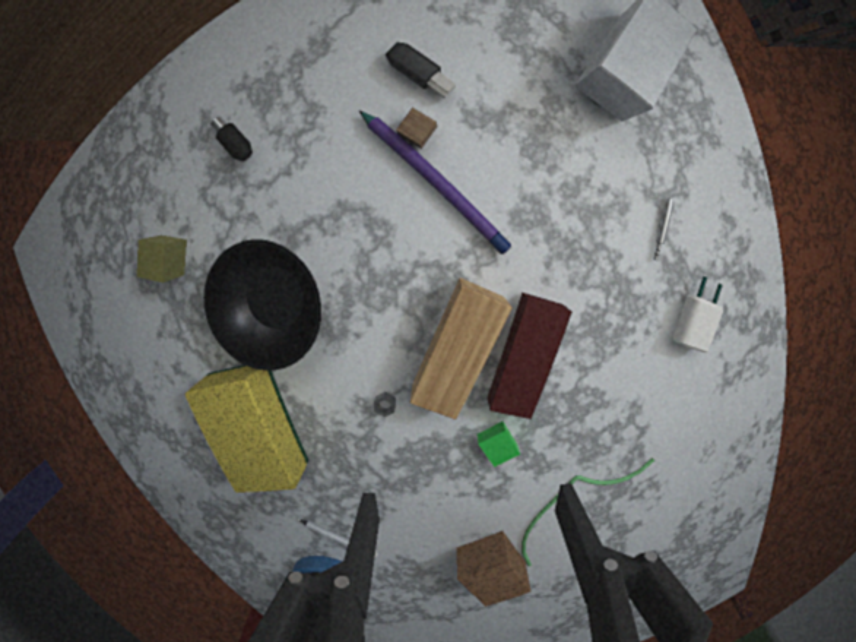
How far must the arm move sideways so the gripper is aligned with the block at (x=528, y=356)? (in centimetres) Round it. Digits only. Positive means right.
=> 5
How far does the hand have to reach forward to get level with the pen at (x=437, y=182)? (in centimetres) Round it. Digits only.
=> 15
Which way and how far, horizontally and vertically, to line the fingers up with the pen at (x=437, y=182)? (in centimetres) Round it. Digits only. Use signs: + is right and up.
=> -1, 12
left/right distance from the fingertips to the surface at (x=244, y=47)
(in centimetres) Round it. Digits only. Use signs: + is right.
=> -15
